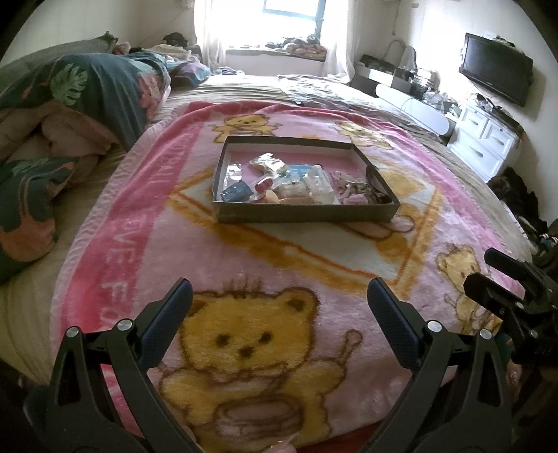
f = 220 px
Input: Find which of the shallow box at x=307, y=213 and the pink blanket at x=244, y=265 lies farther from the camera.
Output: the shallow box
Input: Tell me: the jewelry at x=352, y=185 or pixel x=363, y=293, which is nearer the camera?
Output: pixel x=363, y=293
Input: Which is closer to where the photo was taken from, pixel x=112, y=130 or pixel x=306, y=55?
Output: pixel x=112, y=130
Input: Pixel x=319, y=244 or pixel x=271, y=124, which one's closer?
Output: pixel x=319, y=244
Input: What is the depth value of pixel x=345, y=360?
Output: 0.176 m
Input: Distance of pixel x=189, y=198 from the lens?
Output: 0.337 m
Input: Say how far the shallow box at x=307, y=213 is from pixel x=189, y=198.
Output: 0.193 m
